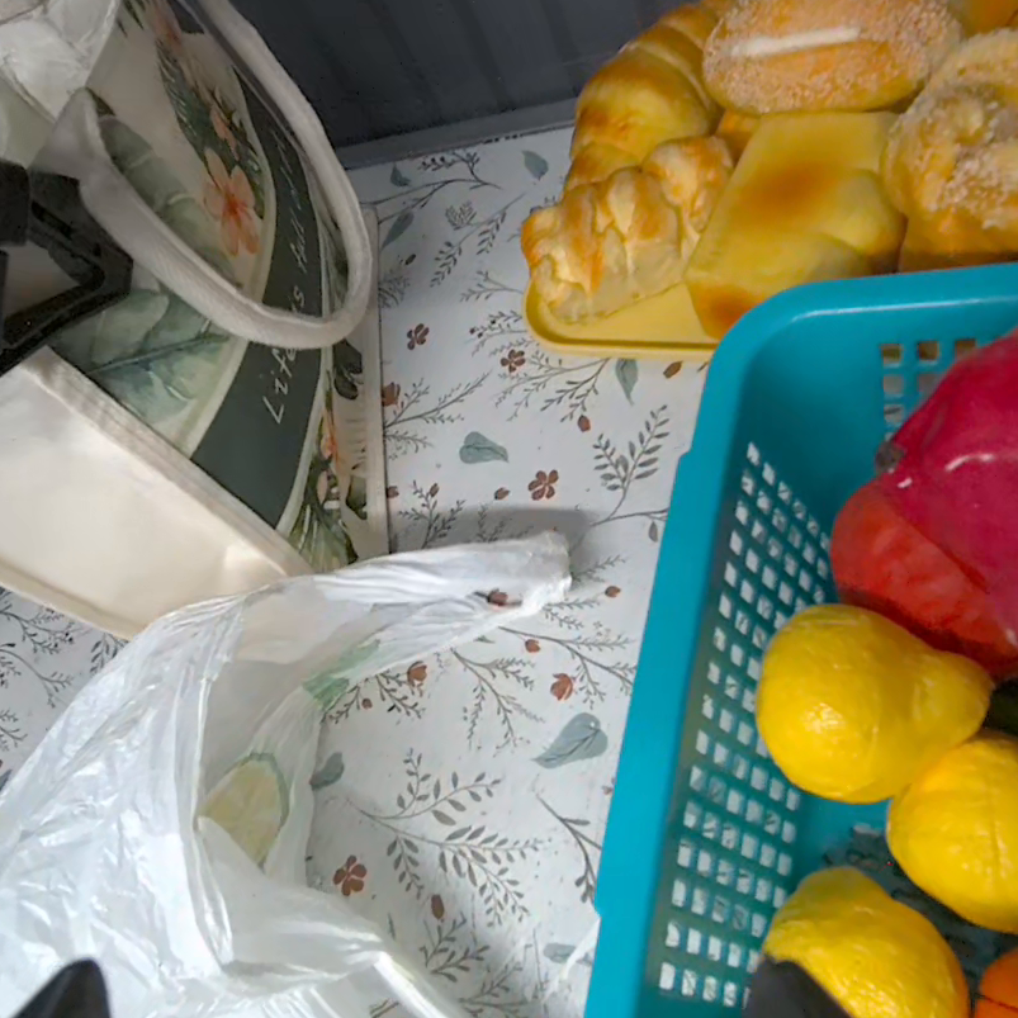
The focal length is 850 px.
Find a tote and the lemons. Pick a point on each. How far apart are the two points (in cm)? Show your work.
Tote: pixel (50, 493), depth ≈ 32.5 cm
Lemons: pixel (861, 702), depth ≈ 25.0 cm
Offset in the image plane ≈ 27.8 cm
Depth offset = 32.5 − 25.0 = 7.5 cm
Straight-line distance = √(offset in the image plane² + depth offset²) = √(27.8² + 7.5²) = 28.8 cm
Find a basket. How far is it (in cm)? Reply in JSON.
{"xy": [645, 810], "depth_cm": 24.6}
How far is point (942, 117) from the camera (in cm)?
30.3
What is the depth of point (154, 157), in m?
0.318
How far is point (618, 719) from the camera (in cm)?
36.9
